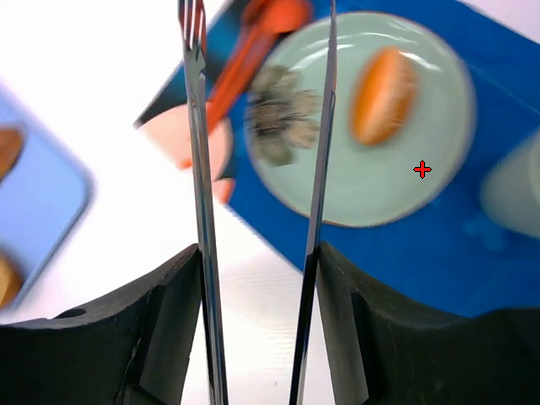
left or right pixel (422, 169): Right.
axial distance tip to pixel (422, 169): 5 in.
